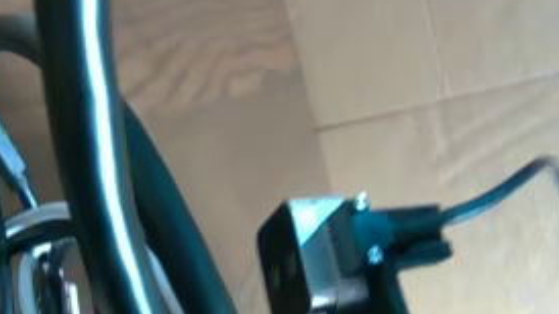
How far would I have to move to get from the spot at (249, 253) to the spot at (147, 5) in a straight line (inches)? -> Around 9.2 inches.
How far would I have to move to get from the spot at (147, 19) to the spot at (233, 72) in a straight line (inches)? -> Around 6.3 inches.
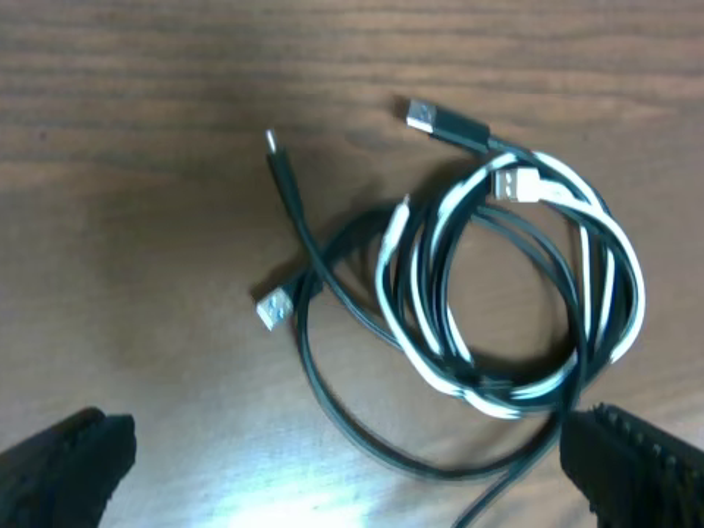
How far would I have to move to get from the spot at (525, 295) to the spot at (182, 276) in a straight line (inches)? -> Around 6.5 inches.
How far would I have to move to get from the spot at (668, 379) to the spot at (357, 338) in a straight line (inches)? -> Around 7.0 inches.
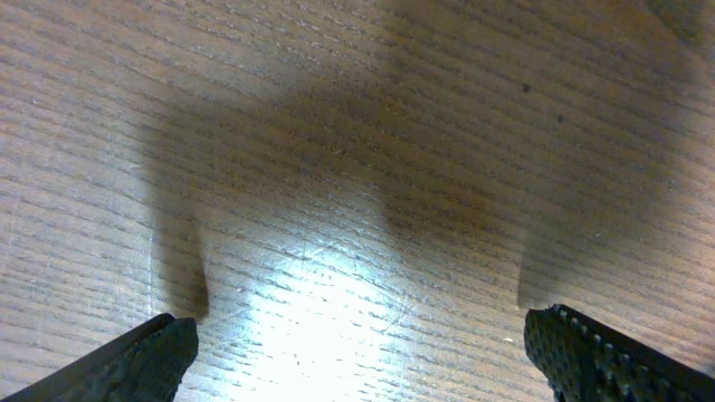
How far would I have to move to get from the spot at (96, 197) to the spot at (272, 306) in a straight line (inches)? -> Around 2.1 inches.
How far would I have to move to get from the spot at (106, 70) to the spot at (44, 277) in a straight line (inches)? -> Around 2.3 inches.
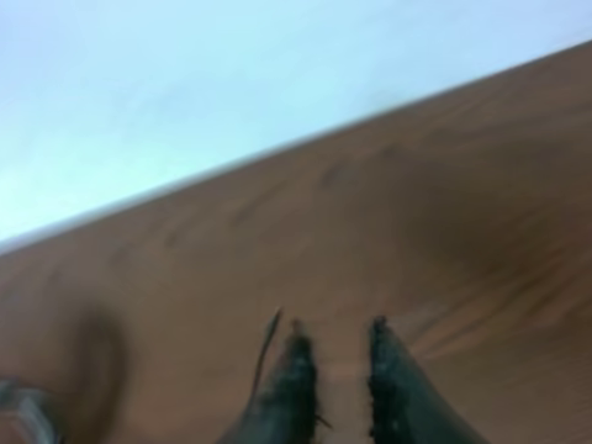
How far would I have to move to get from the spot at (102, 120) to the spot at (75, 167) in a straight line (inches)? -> Around 4.1 inches.
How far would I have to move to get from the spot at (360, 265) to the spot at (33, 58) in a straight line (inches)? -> Around 16.9 inches.
